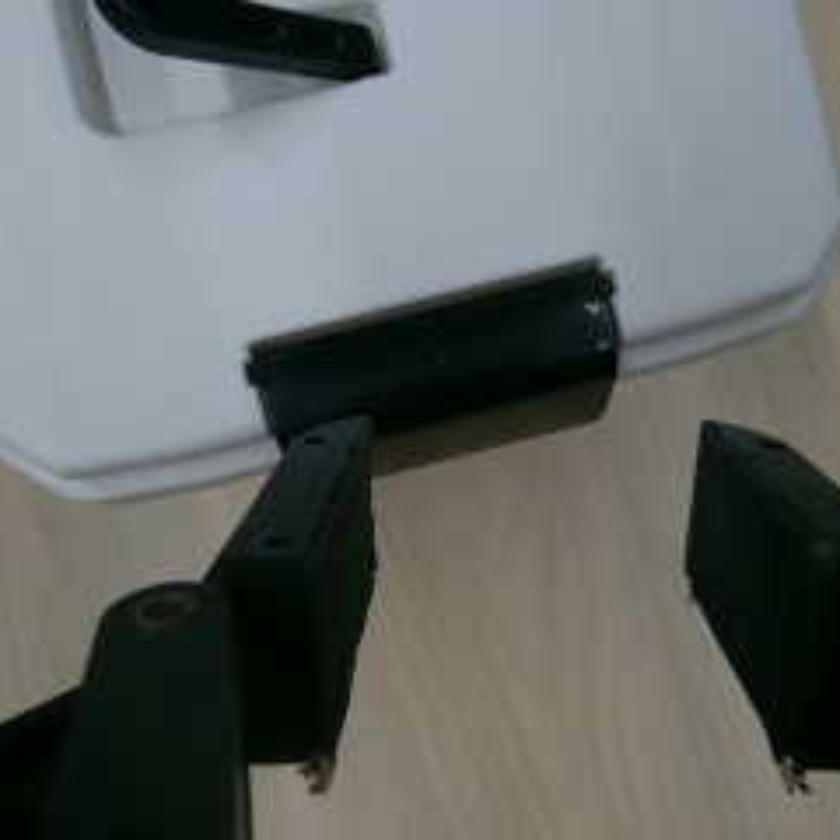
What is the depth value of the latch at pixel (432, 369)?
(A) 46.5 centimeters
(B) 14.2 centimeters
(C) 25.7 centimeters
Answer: B
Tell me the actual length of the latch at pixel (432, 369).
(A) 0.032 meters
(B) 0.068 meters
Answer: B
